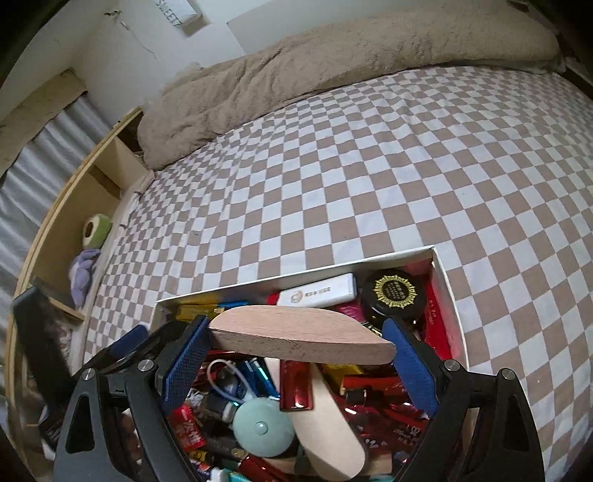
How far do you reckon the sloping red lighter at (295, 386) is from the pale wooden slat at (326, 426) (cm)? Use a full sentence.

A straight line from the sloping red lighter at (295, 386) to the pale wooden slat at (326, 426) would be 3.6 cm long.

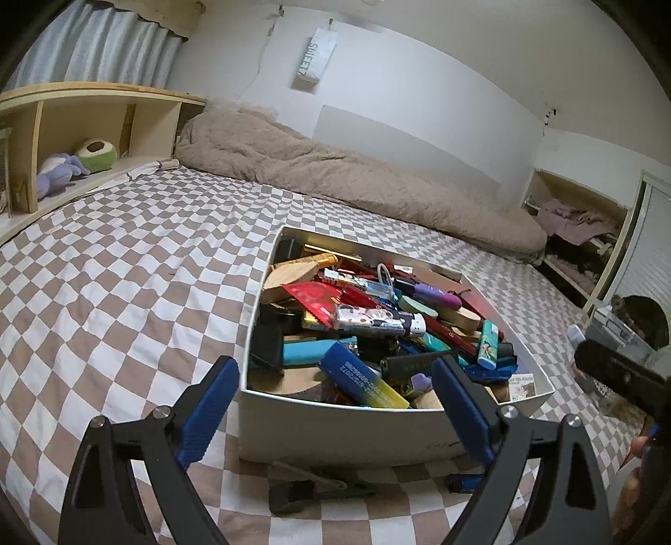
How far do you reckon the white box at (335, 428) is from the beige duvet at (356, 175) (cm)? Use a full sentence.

A straight line from the white box at (335, 428) to the beige duvet at (356, 175) would be 101.7 cm long.

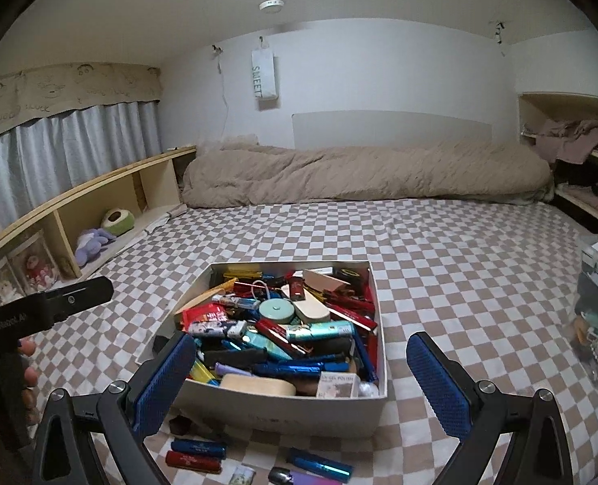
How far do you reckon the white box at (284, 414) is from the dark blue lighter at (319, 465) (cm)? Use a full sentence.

A straight line from the white box at (284, 414) to the dark blue lighter at (319, 465) would be 8.1 cm long.

